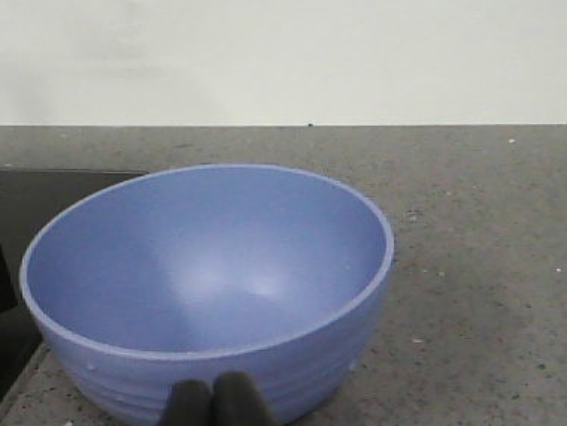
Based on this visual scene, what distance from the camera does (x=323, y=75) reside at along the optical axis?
0.579 meters

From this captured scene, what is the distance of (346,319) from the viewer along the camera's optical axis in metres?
0.243

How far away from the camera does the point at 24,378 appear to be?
0.330m

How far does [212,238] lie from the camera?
361 millimetres

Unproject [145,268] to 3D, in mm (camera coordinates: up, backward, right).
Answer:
(-27, -347, -66)

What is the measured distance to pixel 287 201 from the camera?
1.151ft

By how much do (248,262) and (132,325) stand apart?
0.067 metres

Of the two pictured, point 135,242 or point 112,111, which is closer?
point 135,242

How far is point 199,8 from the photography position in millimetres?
563

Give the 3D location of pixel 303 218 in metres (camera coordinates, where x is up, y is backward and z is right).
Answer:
(-0.003, -0.348, 0.009)

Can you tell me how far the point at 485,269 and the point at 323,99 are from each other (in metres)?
0.238

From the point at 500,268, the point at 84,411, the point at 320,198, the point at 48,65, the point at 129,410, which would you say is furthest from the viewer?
the point at 48,65

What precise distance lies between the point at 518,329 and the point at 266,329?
116 mm

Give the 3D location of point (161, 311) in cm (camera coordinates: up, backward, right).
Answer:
(-4.7, -34.6, -5.8)

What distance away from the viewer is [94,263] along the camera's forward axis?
325 millimetres

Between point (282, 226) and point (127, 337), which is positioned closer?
point (127, 337)

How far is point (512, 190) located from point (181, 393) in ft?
1.324

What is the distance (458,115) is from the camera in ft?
1.916

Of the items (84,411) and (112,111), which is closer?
(84,411)

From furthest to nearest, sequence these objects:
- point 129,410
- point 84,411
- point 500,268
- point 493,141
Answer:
point 493,141 → point 500,268 → point 84,411 → point 129,410

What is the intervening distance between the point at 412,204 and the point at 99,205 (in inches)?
8.33

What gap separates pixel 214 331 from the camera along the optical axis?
0.344 metres

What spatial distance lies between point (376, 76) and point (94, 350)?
39.7cm
